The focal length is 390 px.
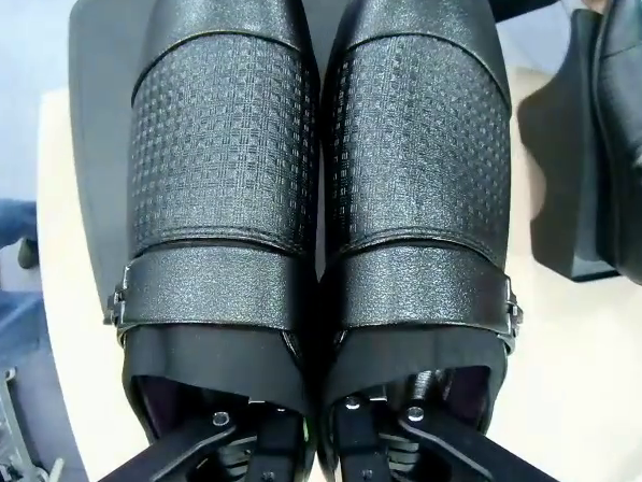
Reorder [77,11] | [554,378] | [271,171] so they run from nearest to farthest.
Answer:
[271,171] < [77,11] < [554,378]

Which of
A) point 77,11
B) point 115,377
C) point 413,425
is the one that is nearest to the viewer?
point 413,425

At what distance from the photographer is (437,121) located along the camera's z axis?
11.9 cm

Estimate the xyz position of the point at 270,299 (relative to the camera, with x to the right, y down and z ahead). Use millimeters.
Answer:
(-15, 17, 111)

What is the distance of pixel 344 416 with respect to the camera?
0.336ft

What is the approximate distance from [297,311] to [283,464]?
0.152 feet

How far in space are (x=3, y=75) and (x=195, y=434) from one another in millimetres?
1740

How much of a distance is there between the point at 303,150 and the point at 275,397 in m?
0.078

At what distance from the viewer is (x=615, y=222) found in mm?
276

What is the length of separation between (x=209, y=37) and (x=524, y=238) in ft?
1.186

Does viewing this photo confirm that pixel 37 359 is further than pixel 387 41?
Yes

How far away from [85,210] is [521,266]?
40.7 centimetres

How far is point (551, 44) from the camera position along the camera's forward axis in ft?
3.892

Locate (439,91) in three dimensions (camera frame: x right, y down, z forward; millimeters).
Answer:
(39, -50, 119)

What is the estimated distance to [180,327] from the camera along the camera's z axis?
103mm

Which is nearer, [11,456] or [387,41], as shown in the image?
[387,41]

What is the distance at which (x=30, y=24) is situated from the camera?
3.569 feet

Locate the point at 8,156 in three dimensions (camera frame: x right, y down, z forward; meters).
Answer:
(-1.168, -0.326, 1.099)

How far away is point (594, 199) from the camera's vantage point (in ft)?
0.962

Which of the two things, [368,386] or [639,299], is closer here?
[368,386]

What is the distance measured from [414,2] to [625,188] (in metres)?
0.259

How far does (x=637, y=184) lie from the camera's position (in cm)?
23.8

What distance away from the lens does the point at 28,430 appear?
3.627 feet
